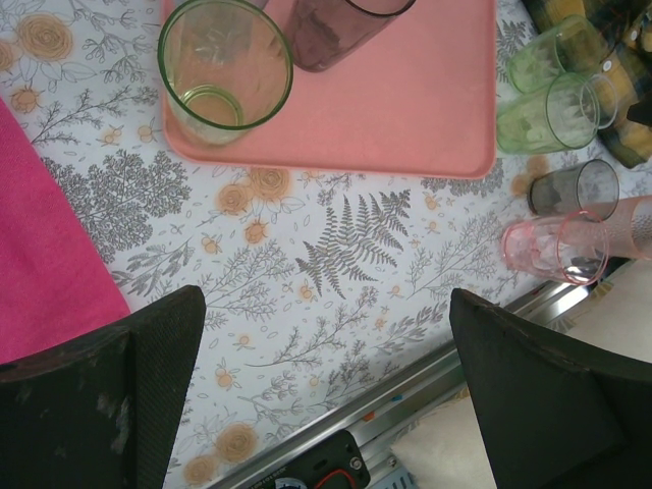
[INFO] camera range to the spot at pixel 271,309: 40.6 centimeters.
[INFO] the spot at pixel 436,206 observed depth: 47.5 centimeters.
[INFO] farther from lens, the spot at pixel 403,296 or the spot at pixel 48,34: The spot at pixel 403,296.
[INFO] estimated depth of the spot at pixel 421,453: 34.1 centimeters.
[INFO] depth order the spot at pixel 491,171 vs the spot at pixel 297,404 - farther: The spot at pixel 491,171.
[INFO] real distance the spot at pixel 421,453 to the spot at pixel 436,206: 26.7 centimeters.
